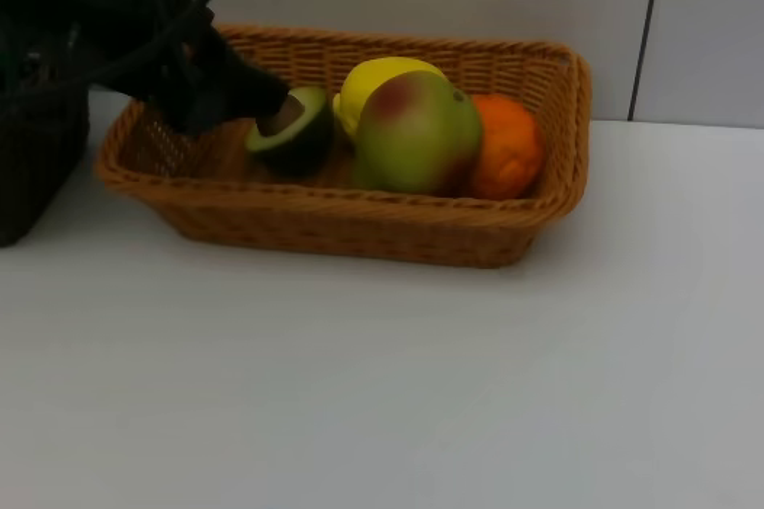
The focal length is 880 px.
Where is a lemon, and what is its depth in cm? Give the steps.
Location: (375, 71)
Opposite edges: (336, 115), (419, 59)
Size in the image = √((419 − 336)² + (115 − 59)²) = 100 px
Physical size ≈ 6.8 cm
Depth = focal length × physical size ÷ size in the image = 880 × 6.8 ÷ 100 = 59.8 cm
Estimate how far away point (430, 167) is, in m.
0.542
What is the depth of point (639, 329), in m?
0.535
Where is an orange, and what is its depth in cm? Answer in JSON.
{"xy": [511, 156], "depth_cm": 56.3}
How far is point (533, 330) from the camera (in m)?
0.535
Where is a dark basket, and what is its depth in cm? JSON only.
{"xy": [7, 159], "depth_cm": 55.9}
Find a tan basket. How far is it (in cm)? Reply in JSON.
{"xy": [201, 183], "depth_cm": 53.8}
